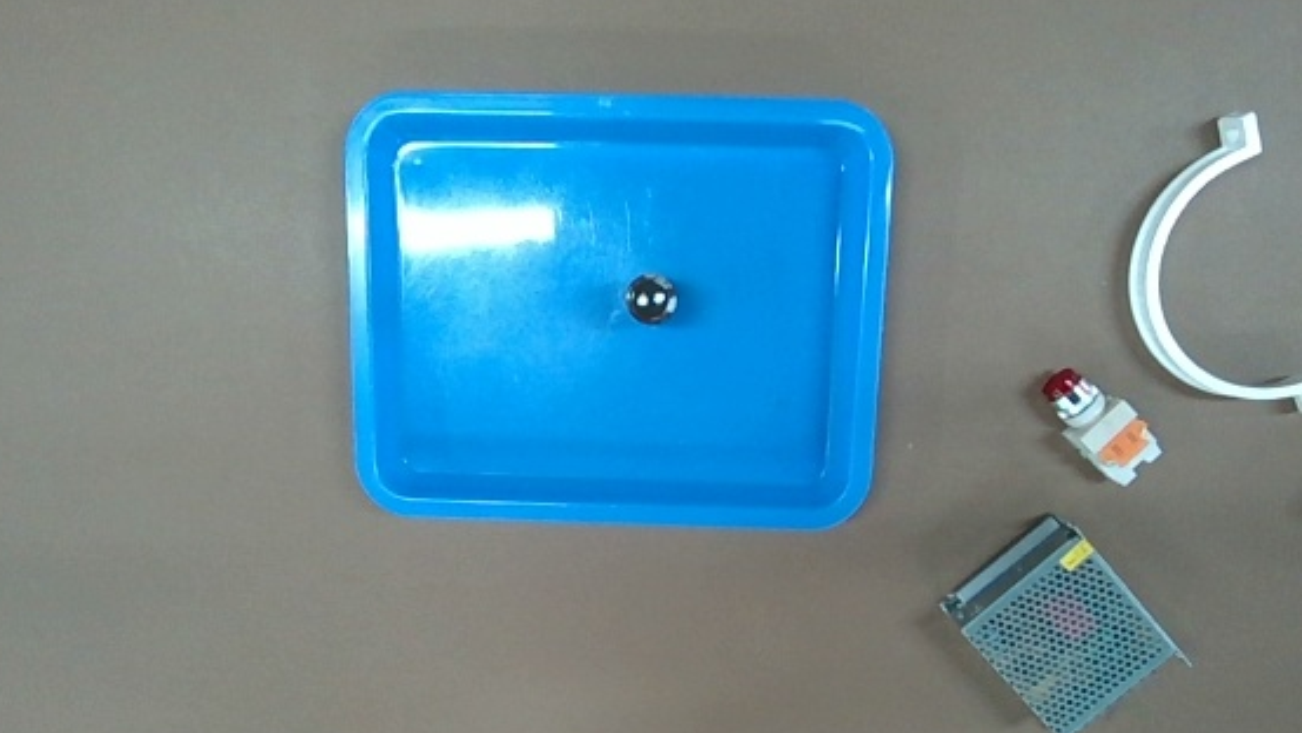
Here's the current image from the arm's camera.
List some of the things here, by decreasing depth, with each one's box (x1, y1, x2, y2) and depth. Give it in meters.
- blue plastic tray: [345, 94, 893, 529], 0.596 m
- black ball: [625, 275, 677, 324], 0.544 m

